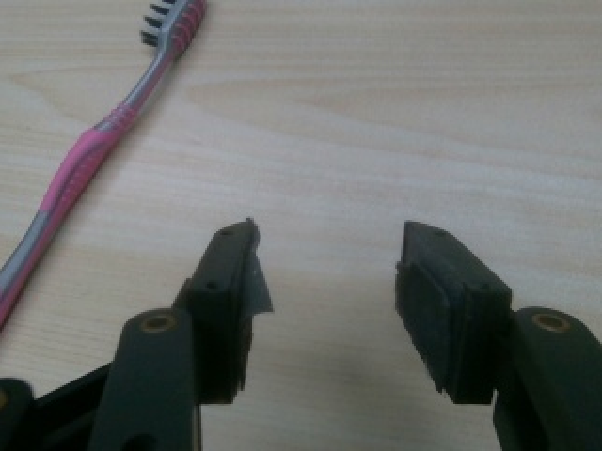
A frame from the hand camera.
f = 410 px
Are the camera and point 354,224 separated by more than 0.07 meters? Yes
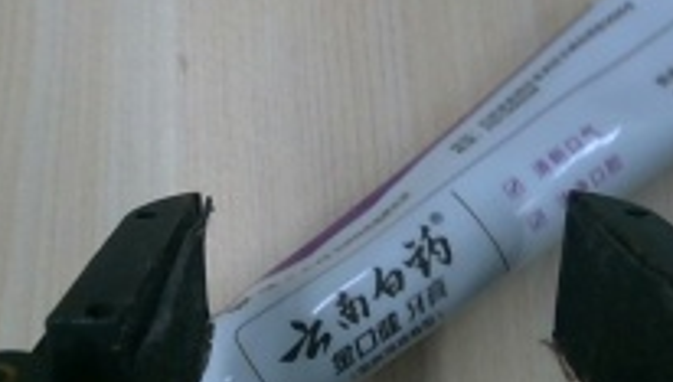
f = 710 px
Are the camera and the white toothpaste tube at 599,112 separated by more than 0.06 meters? Yes
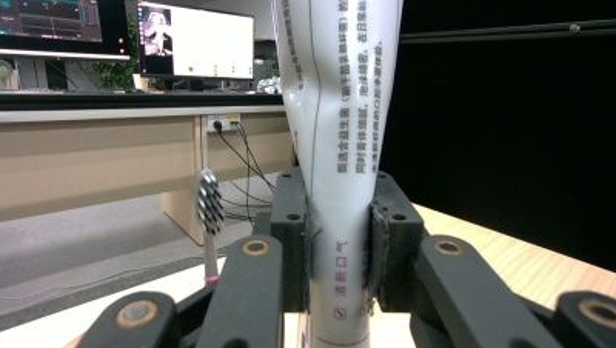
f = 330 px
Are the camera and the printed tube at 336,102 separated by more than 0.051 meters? Yes
